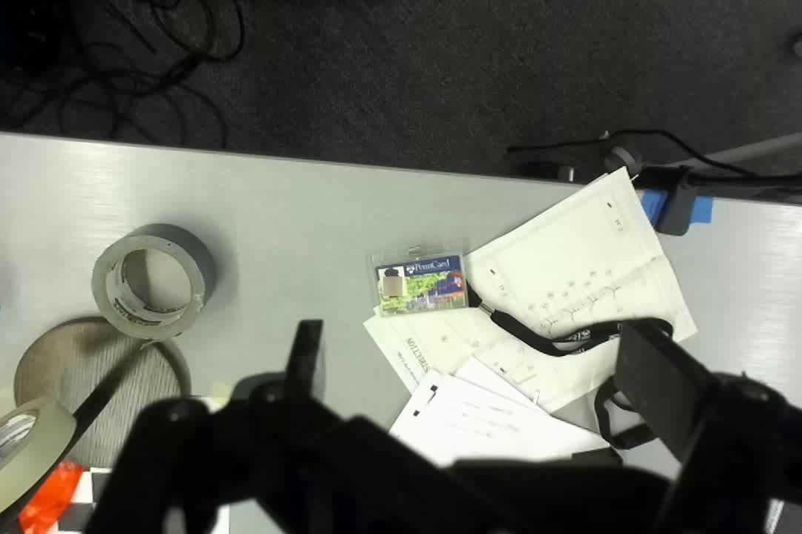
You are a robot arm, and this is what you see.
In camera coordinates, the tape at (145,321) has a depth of 523 mm.
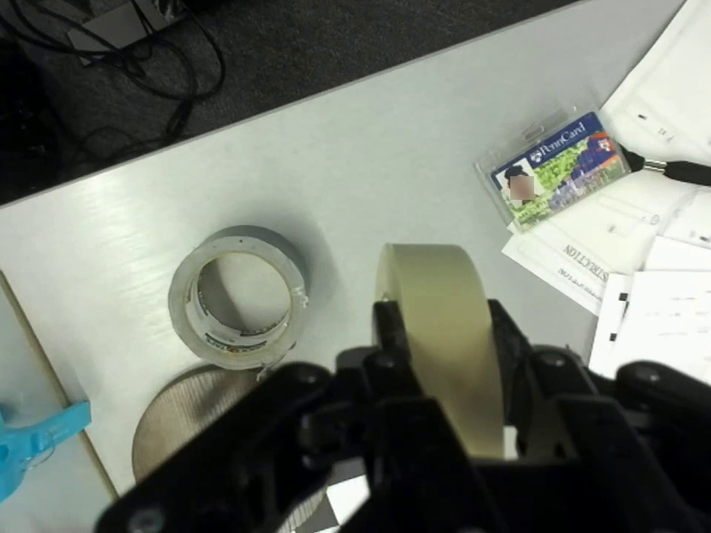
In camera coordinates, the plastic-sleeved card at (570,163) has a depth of 411 mm.
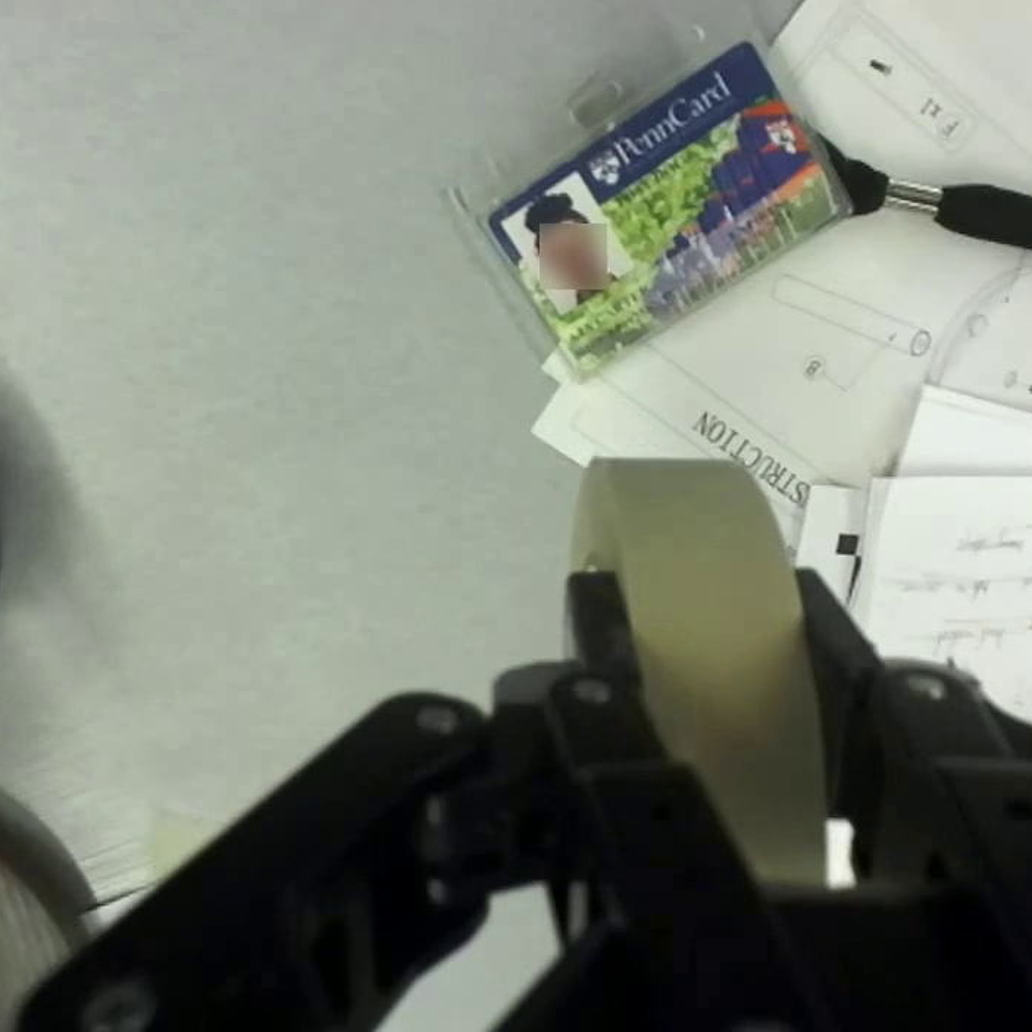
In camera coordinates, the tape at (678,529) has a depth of 171 mm.
